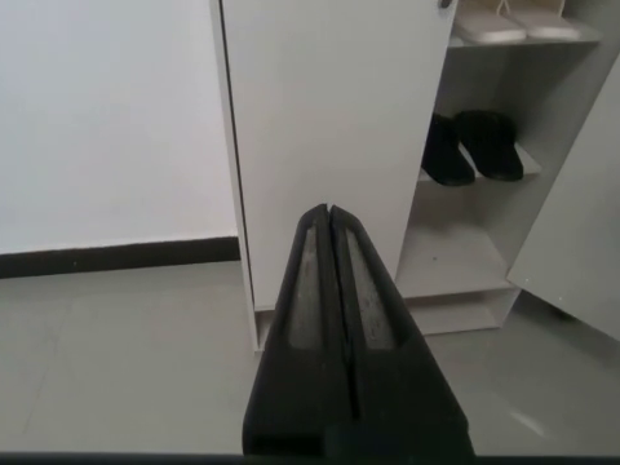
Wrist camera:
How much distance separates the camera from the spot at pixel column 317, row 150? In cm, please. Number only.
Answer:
51
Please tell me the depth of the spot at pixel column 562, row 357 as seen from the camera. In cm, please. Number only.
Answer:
82
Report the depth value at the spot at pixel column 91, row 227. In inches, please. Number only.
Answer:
33
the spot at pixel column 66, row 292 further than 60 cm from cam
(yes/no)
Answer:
Yes
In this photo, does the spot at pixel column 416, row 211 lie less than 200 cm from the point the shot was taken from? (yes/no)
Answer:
Yes
